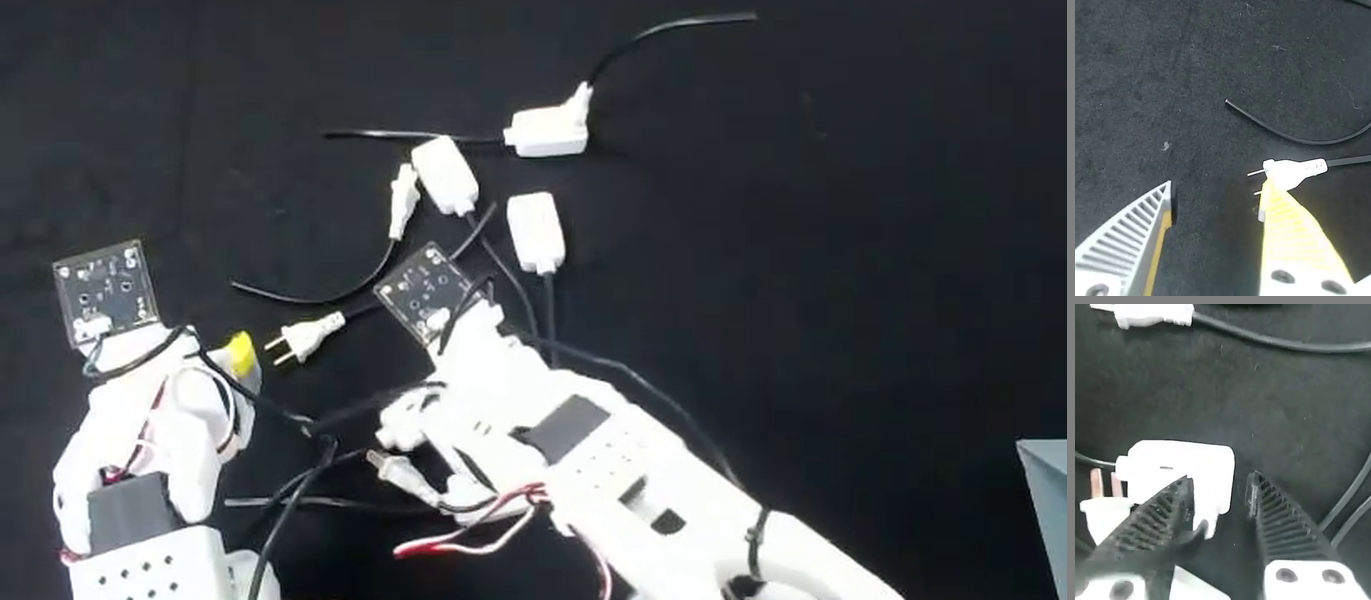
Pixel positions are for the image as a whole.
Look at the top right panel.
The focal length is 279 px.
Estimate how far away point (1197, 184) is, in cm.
18.4
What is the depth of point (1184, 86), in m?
0.203
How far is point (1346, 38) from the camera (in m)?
0.215
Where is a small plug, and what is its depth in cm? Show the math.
Location: (1293, 170)
Opposite edges: (1292, 161), (1293, 187)
Apparent span = √((1293 − 1292)² + (187 − 161)²) = 26 px
Real span ≈ 1.7 cm
Distance from the camera = focal length × real span / apparent span = 279 × 1.7 / 26 = 18.2 cm
